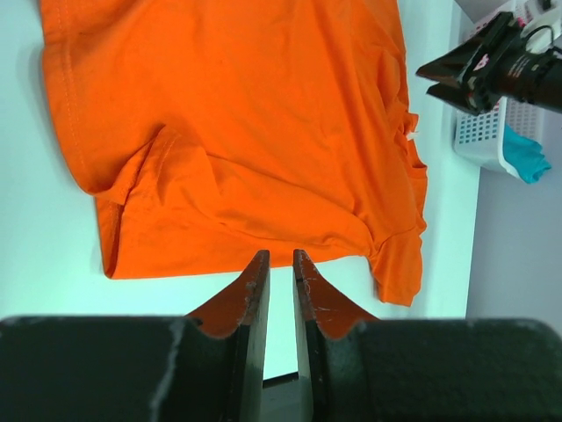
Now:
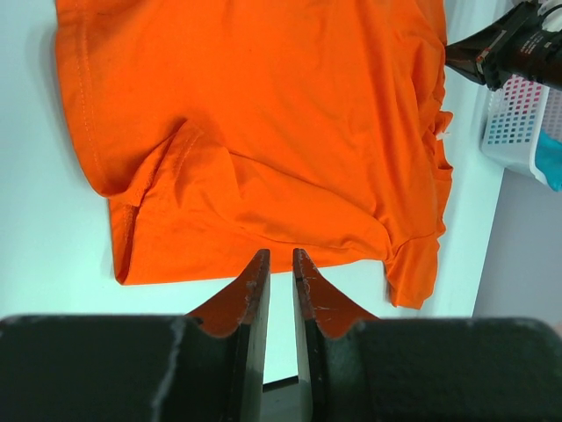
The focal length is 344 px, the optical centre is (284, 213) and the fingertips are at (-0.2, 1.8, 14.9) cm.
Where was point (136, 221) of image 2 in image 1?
[122, 219]
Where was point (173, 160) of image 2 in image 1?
[154, 161]
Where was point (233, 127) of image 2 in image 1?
[209, 130]
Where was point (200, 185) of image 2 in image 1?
[180, 182]
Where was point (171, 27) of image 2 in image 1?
[146, 43]
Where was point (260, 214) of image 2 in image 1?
[240, 211]
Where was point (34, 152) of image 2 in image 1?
[25, 155]
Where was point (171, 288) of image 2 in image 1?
[158, 283]
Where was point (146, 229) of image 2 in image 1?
[131, 226]
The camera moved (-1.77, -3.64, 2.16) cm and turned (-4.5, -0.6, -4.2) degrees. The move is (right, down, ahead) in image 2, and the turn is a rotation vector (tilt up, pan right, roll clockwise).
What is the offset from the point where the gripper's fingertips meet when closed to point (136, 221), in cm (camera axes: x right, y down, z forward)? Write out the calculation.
Match in image 1: (122, 219)
Lens distortion: small
Corrected for the turn = (122, 219) rotated by (4.5, 0.6, 4.2) degrees = (127, 180)
Parallax in y = 180 - 221 = -41 px
Pixels from centre = 180 - 213 = -33 px
Depth = (focal length · move down - pixels from centre · move ahead) / parallax = (344 · (-3.64) - (-33) · 2.16) / (-41) = (-1252.16 - (-71.28)) / (-41) = -1180.88 / (-41) = 28.8 cm
Right of the camera = (x - centre x) · depth / focal length = (136 - 284) · 28.8 / 344 = -12.4 cm
Down from the camera = (y - centre y) · depth / focal length = (221 - 213) · 28.8 / 344 = 0.7 cm
From the fingertips = (right, down, depth) - fingertips = (-12.4, 0.7, 28.8) - (-0.2, 1.8, 14.9) = (-12.2, -1.1, 13.9) cm
Between the fingers? no
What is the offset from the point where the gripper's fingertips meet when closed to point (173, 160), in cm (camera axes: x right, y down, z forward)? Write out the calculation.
Match in image 1: (154, 161)
Lens distortion: small
Corrected for the turn = (154, 161) rotated by (4.5, 0.6, 4.2) degrees = (161, 124)
Parallax in y = 124 - 160 = -36 px
Pixels from centre = 124 - 213 = -89 px
Depth = (focal length · move down - pixels from centre · move ahead) / parallax = (344 · (-3.64) - (-89) · 2.16) / (-36) = (-1252.16 - (-192.24)) / (-36) = -1059.92 / (-36) = 29.4 cm
Right of the camera = (x - centre x) · depth / focal length = (173 - 284) · 29.4 / 344 = -9.5 cm
Down from the camera = (y - centre y) · depth / focal length = (160 - 213) · 29.4 / 344 = -4.5 cm
From the fingertips = (right, down, depth) - fingertips = (-9.5, -4.5, 29.4) - (-0.2, 1.8, 14.9) = (-9.3, -6.3, 14.5) cm
Between the fingers? no
